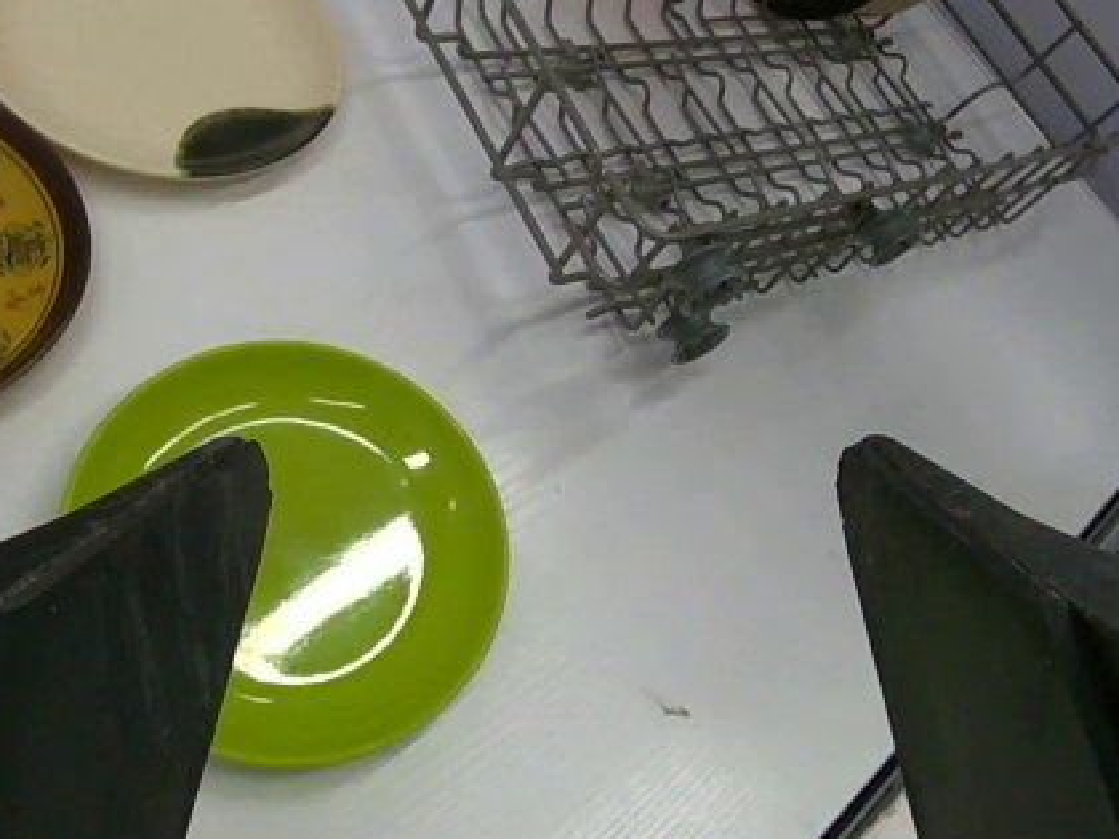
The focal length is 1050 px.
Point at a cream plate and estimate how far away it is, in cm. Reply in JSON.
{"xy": [139, 33], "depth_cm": 43.8}
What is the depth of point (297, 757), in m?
0.318
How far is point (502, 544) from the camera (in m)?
0.385
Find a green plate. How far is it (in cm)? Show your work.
Location: (382, 584)
Endpoints: (200, 356), (419, 728)
Apparent size = sqrt((419 - 200)**2 + (728 - 356)**2) = 432 px
True size ~ 14.8 cm
Distance = focal length * true size / apparent size = 1050 * 14.8 / 432 = 36.0 cm
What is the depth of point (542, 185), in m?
0.495
